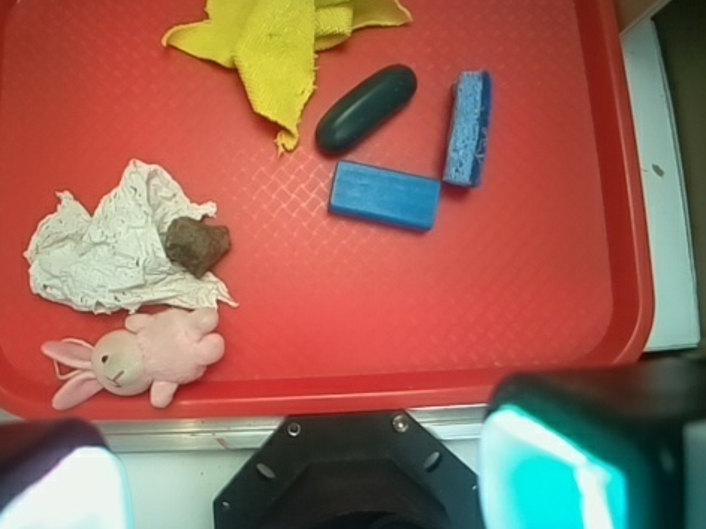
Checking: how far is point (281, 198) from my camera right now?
Roughly 29.4 cm
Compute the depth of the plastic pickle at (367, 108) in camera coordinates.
Roughly 28.8 cm
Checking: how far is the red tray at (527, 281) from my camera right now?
Roughly 30.5 cm
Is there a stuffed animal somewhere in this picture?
Yes, there is a small pink plush rabbit.
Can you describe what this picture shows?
It looks down on a red tray holding an assortment of small objects, including a toy rabbit, cloths, a rock-like lump and blue and dark green items, with parts of a gripper along the bottom edge.
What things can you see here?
I can see a yellow cloth, a dark green rounded object, a blue block, a blue sponge, a white lacy cloth, a brown rock-like lump, a pink plush rabbit, a red tray and parts of a black gripper.
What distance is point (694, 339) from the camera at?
Roughly 31.7 cm
